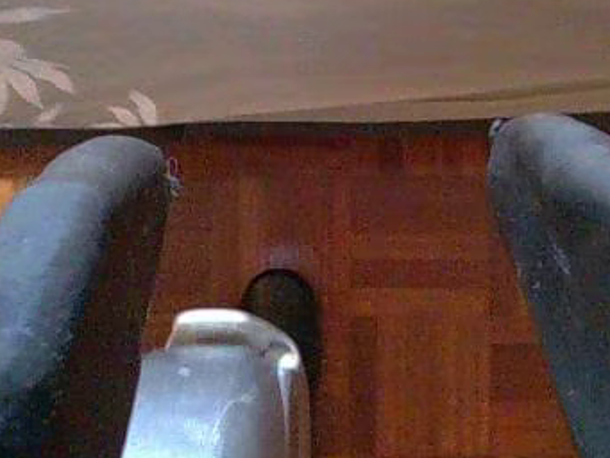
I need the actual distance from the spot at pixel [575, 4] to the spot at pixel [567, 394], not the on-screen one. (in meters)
Approximately 0.238 m
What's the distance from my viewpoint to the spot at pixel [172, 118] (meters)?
Approximately 0.382 m
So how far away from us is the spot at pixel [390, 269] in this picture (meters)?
Approximately 0.663 m
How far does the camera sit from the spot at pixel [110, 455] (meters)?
Approximately 0.073 m
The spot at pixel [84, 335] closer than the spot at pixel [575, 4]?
Yes
